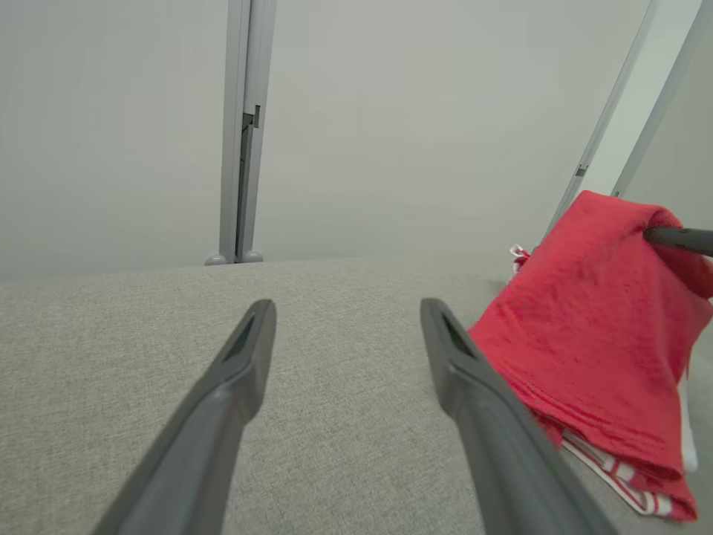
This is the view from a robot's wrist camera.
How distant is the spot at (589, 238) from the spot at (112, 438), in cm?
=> 33.8 cm.
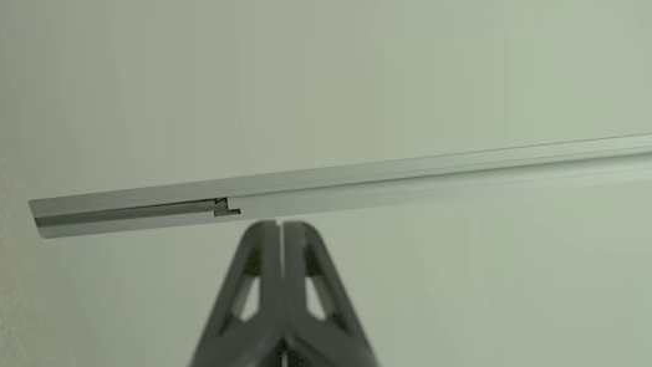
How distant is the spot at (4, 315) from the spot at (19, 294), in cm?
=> 3.2 cm.
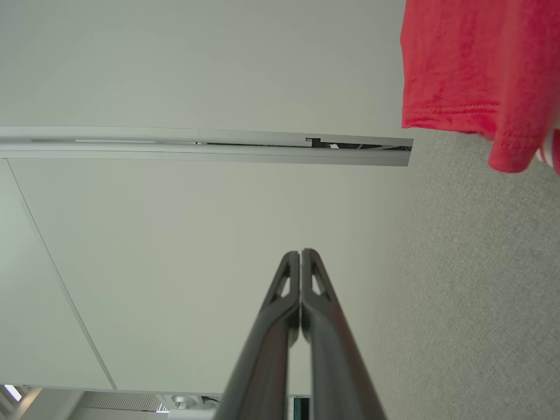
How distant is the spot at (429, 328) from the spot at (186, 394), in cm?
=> 121.1 cm.
